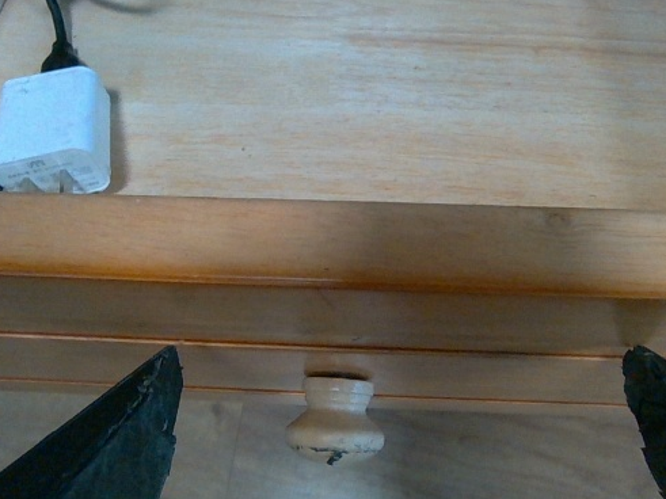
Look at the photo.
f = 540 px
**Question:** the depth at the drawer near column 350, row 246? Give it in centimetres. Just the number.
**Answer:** 8.1

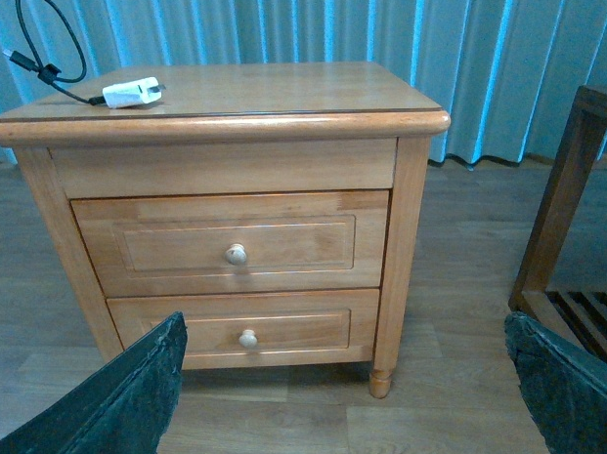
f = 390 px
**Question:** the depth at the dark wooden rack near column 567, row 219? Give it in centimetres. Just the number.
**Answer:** 74.4

